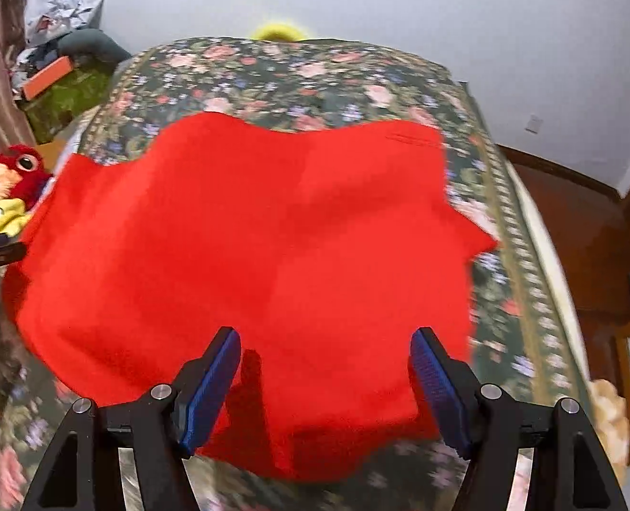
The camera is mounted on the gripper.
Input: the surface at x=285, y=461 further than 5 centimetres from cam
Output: Yes
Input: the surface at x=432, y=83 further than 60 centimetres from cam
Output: No
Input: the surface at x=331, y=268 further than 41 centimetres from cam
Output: No
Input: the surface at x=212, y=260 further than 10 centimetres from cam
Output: Yes
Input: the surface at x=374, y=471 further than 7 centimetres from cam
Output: Yes
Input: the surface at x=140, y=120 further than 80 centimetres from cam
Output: No
